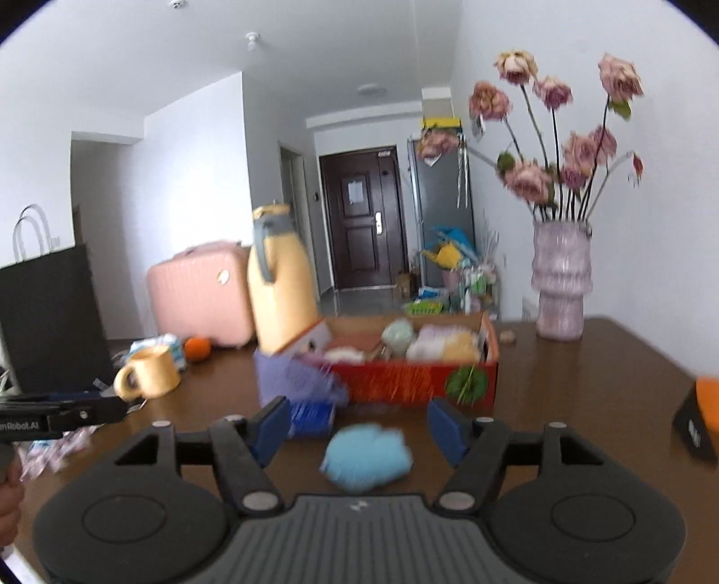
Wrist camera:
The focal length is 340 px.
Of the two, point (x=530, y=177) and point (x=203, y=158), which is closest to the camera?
point (x=530, y=177)
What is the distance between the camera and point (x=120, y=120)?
2.35 metres
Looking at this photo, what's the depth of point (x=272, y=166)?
3.24 metres
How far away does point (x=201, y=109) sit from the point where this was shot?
2.56 metres
